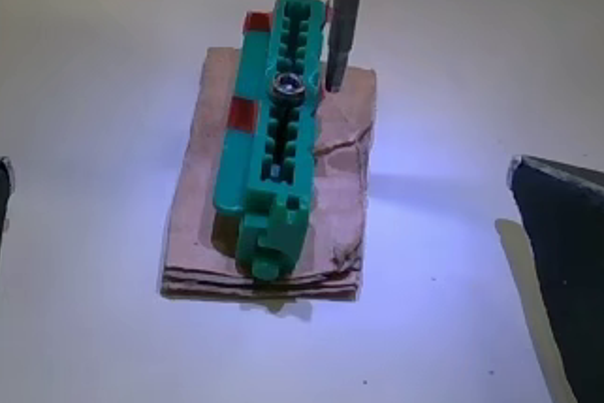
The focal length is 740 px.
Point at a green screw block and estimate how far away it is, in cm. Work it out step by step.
Location: (266, 170)
Edges: (226, 132), (314, 141)
Span in the image = sqrt((314 - 226)**2 + (141 - 132)**2) = 88 px
Real span ~ 1.2 cm
Depth = focal length * real span / span in the image = 740 * 1.2 / 88 = 10.1 cm
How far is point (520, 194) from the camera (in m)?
0.102
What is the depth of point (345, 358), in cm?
9.3
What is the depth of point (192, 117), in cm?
12.2
